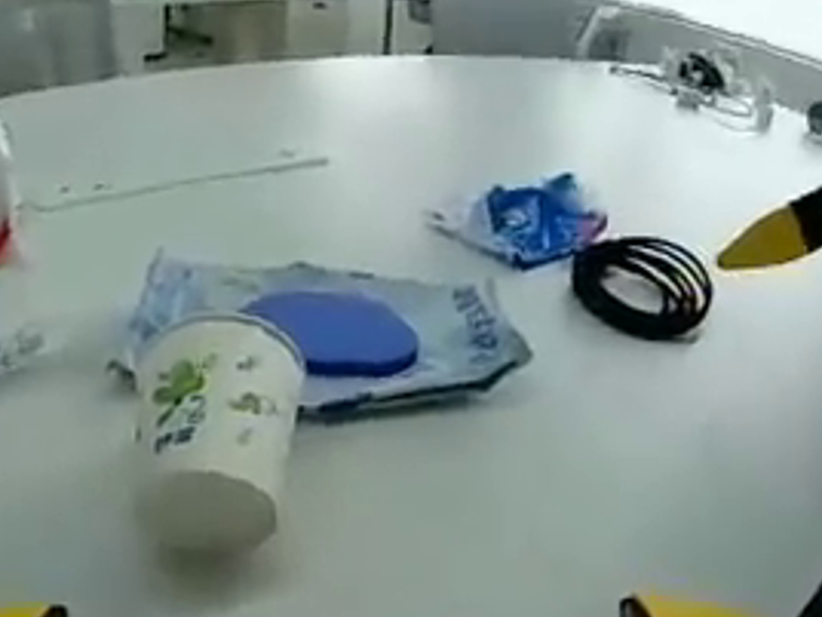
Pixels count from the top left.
**I need the width of the paper cup. Answer in centimetres.**
5.7

**Depth to the white round table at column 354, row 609, please. Answer in centimetres.**
22.2

**Between the blue disc and the blue packet, which is further from where the shot was taken?**
blue packet

**From end to end, how long is the paper cup? Answer in centimetres.**
9.8

**How far away does the paper cup sit from the point where this was shot? Answer in centimetres.**
22.2

